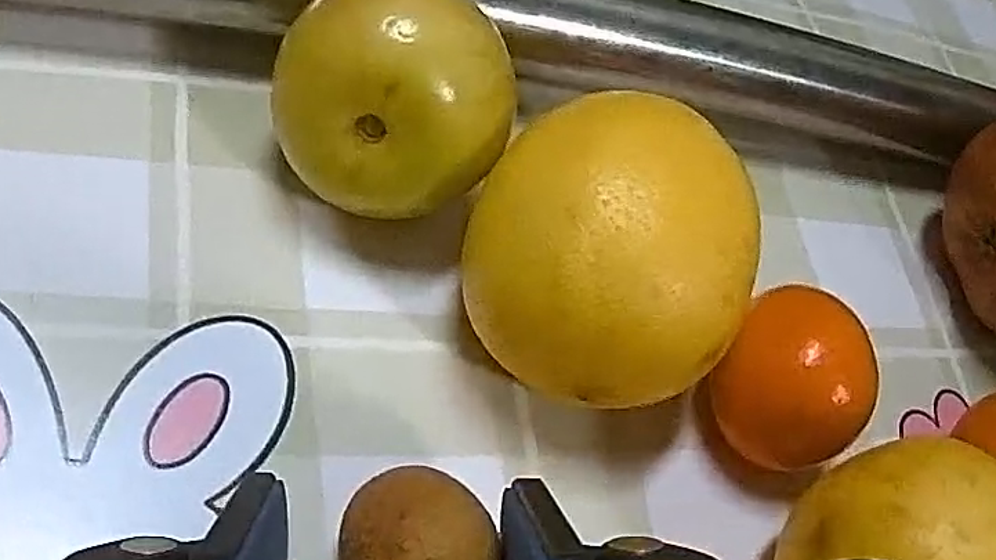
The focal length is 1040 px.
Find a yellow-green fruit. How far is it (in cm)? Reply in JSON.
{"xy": [611, 252], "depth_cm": 16.9}
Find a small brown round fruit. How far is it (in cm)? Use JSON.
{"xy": [419, 545], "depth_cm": 15.2}
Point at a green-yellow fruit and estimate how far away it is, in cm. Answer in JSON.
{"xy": [933, 508], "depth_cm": 15.4}
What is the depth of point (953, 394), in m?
0.238
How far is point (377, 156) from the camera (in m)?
0.187
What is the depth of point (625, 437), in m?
0.202
